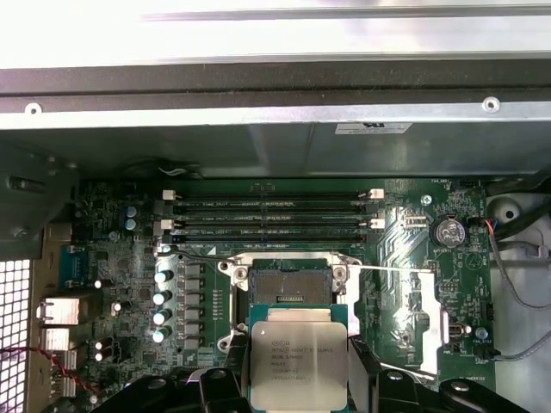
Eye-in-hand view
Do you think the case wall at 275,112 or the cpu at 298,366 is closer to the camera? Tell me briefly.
The case wall, by the look of it.
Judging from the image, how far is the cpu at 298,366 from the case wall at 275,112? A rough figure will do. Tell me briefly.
110 mm
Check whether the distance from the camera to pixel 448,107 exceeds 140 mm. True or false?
False.
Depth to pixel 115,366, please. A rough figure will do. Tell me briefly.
242 mm, roughly.
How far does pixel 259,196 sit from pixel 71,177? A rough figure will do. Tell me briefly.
Close to 122 mm.
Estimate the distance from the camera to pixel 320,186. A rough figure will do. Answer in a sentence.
That's 248 mm.
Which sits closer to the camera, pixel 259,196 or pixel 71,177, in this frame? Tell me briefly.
Going with pixel 71,177.
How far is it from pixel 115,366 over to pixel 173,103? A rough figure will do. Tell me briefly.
Somewhere around 217 mm.
